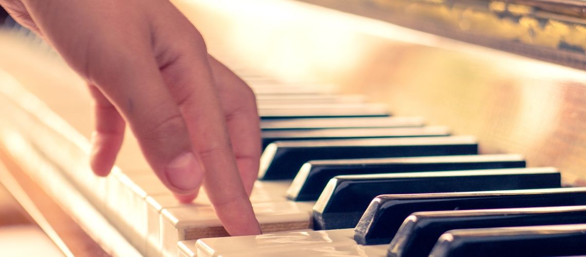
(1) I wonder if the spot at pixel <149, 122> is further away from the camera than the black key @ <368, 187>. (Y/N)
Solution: N
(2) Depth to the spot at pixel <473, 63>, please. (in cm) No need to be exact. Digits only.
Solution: 48
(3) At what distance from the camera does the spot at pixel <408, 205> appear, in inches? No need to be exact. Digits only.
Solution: 13
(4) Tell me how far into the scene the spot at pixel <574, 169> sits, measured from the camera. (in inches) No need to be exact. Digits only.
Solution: 16
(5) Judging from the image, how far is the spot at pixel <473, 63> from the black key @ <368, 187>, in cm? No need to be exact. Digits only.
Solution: 13
